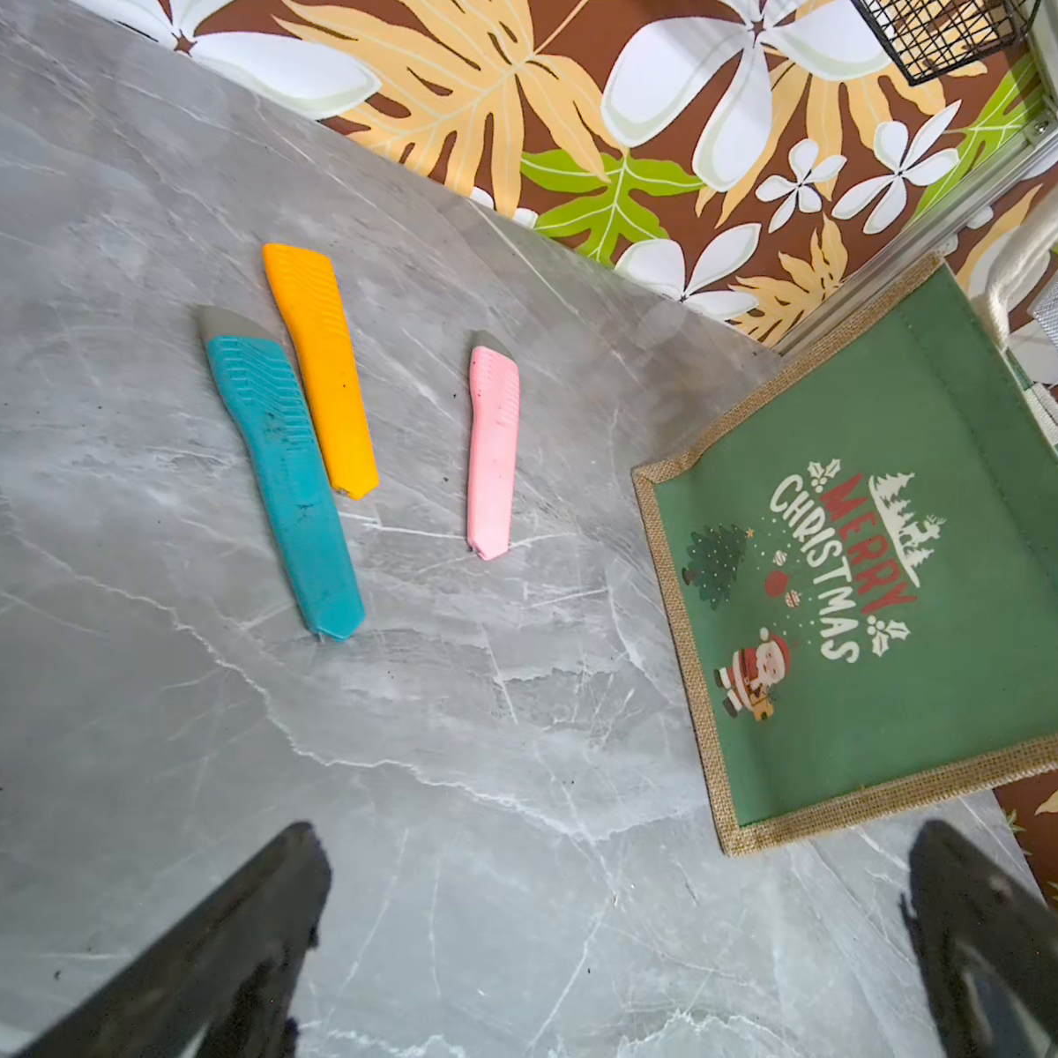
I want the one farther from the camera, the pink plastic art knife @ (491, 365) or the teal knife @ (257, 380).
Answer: The pink plastic art knife
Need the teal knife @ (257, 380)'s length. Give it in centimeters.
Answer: 16.4 centimeters
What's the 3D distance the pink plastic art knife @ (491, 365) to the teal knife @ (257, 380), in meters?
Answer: 0.145 meters
